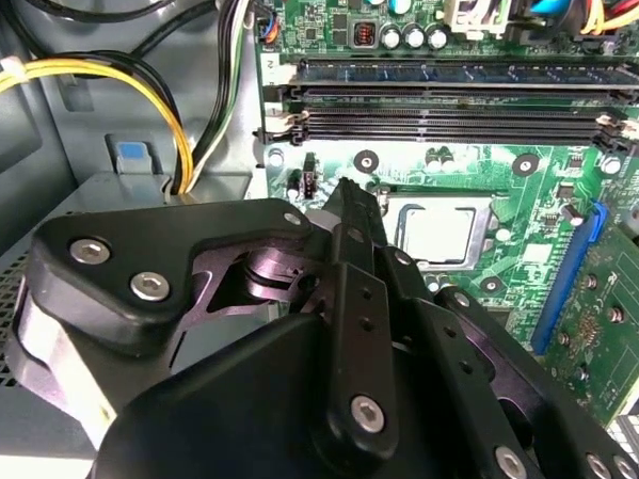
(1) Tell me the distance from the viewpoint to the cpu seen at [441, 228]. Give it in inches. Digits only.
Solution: 8.5
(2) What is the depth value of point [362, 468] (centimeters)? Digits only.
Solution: 6.1
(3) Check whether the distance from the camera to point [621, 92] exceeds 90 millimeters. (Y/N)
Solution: Y
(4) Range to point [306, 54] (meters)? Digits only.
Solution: 0.175
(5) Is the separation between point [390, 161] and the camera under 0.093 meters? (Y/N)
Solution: N
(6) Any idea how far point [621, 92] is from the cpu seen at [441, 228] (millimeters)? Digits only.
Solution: 94
